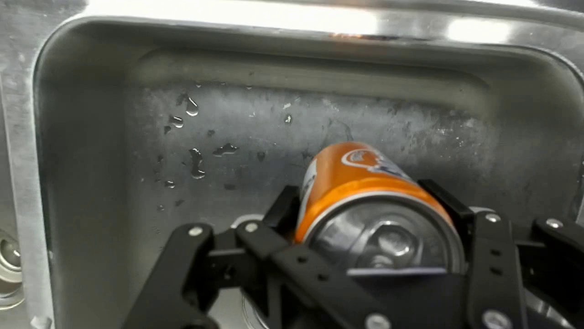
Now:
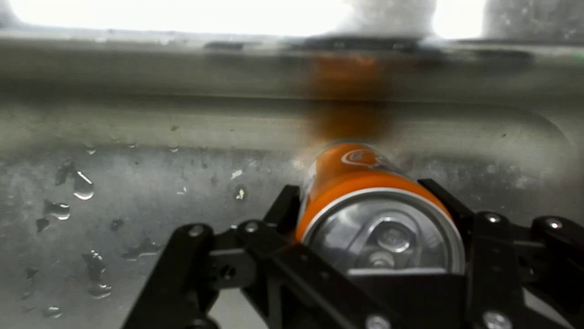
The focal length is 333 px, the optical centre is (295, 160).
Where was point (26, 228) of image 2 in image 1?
[158, 130]
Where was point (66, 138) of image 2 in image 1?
[184, 76]
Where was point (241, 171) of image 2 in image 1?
[289, 104]
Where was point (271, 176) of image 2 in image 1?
[308, 108]
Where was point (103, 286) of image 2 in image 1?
[200, 171]
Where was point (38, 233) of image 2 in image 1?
[164, 134]
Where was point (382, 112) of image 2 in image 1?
[383, 70]
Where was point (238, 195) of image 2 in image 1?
[287, 119]
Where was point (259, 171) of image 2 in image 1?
[301, 104]
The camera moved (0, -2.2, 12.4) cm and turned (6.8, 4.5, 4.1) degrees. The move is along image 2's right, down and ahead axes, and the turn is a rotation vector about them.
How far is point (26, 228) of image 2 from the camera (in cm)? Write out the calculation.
Same point in image 1: (158, 130)
Lens distortion: small
Without the rotation = (158, 130) rotated by (-6.8, -4.5, -4.1) degrees = (126, 180)
Shift in x = 126 - 26 = 100 px
Pixels from centre = 126 - 295 = -169 px
Depth = (focal length * move right - pixels from centre * move ahead) / shift = (333 * 0 - (-169) * 12.4) / 100 = (0 - (-2095.6)) / 100 = 2095.6 / 100 = 21.0 cm
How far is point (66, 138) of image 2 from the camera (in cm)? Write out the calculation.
Same point in image 1: (184, 76)
Lens distortion: small
Without the rotation = (184, 76) rotated by (-6.8, -4.5, -4.1) degrees = (152, 124)
Shift in x = 152 - 66 = 86 px
Pixels from centre = 152 - 295 = -143 px
Depth = (focal length * move right - pixels from centre * move ahead) / shift = (333 * 0 - (-143) * 12.4) / 86 = (0 - (-1773.2)) / 86 = 1773.2 / 86 = 20.6 cm
